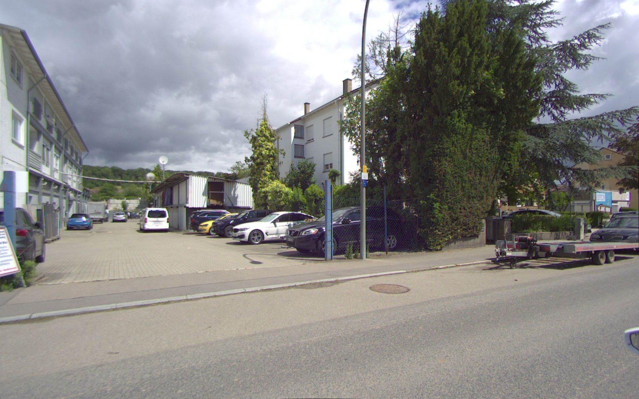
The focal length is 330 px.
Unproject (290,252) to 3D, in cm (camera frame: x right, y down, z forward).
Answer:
(-108, 166, 1125)

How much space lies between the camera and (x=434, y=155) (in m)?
11.4

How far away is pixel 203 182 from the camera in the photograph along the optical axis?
2776 cm

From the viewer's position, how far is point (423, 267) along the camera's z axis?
8628mm

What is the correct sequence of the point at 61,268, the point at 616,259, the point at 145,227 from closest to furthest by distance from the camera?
the point at 61,268 < the point at 616,259 < the point at 145,227

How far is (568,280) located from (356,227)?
5374 millimetres

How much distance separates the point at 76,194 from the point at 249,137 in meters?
33.2

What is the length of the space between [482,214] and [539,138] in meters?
3.85

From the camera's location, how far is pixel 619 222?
12969mm

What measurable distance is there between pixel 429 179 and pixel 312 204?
8853 mm

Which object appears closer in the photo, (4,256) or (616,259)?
(4,256)

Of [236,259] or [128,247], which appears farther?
[128,247]

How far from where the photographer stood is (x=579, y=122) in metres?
13.2

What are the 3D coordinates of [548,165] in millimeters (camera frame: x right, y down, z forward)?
(10030, -1565, 14521)

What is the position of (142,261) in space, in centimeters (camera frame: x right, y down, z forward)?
(-525, 167, 961)

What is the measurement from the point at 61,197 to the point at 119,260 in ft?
91.1

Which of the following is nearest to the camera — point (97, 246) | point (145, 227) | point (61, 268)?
point (61, 268)

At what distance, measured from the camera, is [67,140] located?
1391 inches

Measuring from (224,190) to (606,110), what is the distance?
2498cm

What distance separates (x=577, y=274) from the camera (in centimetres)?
758

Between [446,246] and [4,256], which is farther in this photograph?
[446,246]

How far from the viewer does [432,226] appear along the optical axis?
38.9 feet

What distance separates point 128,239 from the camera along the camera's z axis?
1728cm
